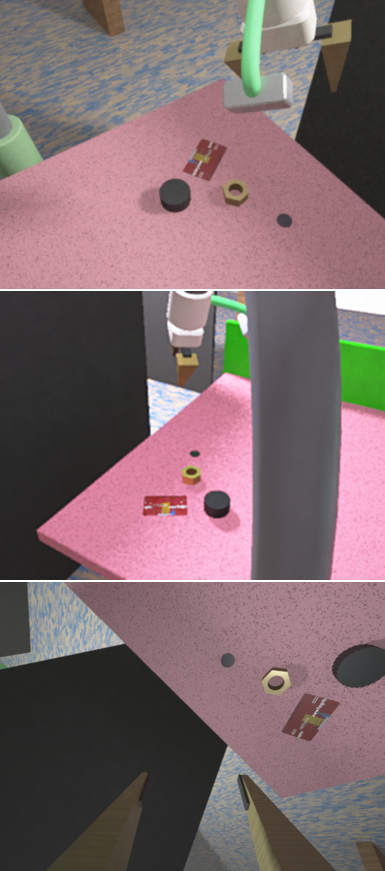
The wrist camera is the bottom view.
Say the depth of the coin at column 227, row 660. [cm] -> 29.4 cm.
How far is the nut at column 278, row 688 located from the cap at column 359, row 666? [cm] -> 9.8 cm.
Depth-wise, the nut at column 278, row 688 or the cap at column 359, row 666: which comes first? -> The cap.
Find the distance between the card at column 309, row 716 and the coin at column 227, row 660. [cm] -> 17.7 cm.
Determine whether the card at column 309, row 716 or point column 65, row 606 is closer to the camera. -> The card at column 309, row 716.
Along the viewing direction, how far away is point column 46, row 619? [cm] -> 133.2 cm.
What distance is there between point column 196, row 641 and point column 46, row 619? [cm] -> 173.2 cm.
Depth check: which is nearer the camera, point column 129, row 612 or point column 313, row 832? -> Point column 129, row 612.
